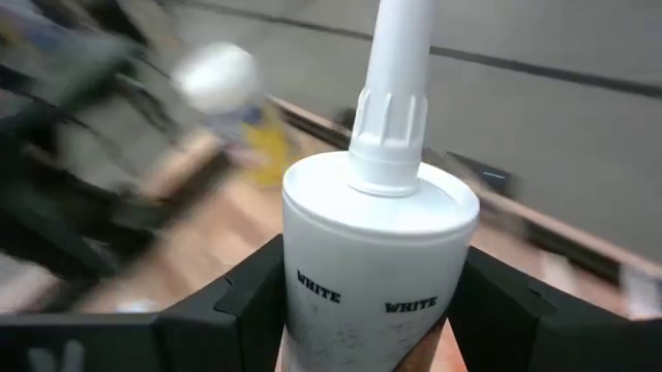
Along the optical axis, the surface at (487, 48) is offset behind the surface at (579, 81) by 0.35 metres.
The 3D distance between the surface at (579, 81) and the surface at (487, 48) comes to 0.55 metres.
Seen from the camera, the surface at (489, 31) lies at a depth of 2.09 metres.
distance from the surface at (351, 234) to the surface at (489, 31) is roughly 2.45 metres
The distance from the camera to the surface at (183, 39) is 3.60 metres.
